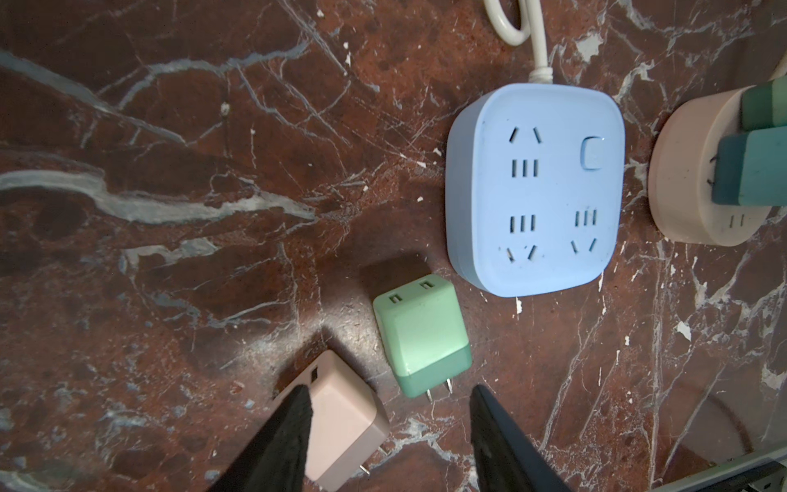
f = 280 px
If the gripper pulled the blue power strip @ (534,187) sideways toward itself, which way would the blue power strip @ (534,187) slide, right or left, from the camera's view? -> left
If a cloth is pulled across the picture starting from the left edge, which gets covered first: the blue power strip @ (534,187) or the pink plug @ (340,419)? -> the pink plug
